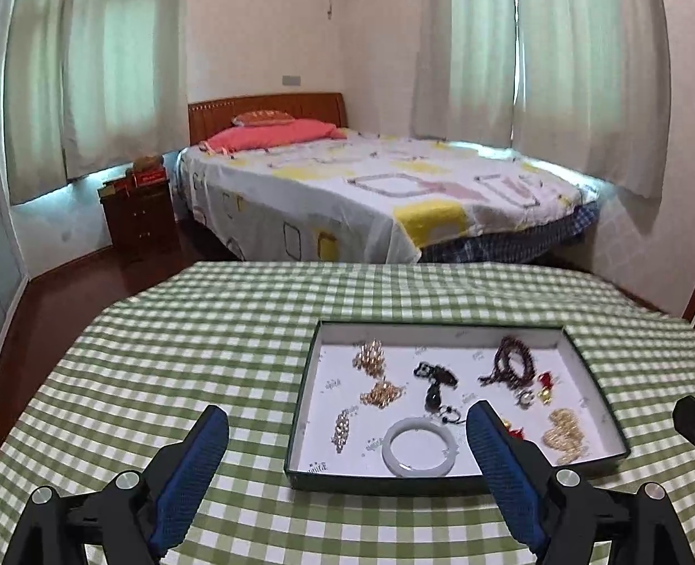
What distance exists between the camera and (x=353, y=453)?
11.19 inches

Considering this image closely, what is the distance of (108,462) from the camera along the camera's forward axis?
252mm

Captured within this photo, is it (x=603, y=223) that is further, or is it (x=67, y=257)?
(x=67, y=257)

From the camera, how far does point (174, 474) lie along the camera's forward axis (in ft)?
0.234

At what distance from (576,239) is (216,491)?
1942 mm

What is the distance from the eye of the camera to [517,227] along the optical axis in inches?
38.09

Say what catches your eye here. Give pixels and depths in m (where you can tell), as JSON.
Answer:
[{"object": "shallow dark-rimmed tray", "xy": [300, 408], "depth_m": 0.301}, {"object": "pearl strand", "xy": [567, 436]}, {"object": "dark red bead string", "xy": [514, 363]}, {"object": "white bangle", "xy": [419, 447]}, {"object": "black cord pendant", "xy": [434, 389]}, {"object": "green-and-white checked cloth", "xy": [177, 369], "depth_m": 0.384}]

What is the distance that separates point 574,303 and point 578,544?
22.96 inches

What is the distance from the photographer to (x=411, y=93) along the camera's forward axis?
220.4cm

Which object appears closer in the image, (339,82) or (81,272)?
(81,272)

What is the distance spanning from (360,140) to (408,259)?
170.3 cm

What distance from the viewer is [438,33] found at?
173.0 centimetres

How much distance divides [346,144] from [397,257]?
1.505 metres

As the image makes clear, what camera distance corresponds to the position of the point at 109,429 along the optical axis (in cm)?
29.0

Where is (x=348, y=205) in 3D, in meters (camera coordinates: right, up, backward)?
(0.002, 0.178, -0.776)

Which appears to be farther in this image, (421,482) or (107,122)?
(107,122)

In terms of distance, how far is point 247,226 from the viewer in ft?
4.163

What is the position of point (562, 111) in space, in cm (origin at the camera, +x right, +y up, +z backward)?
(109.1, 91.3, -134.6)
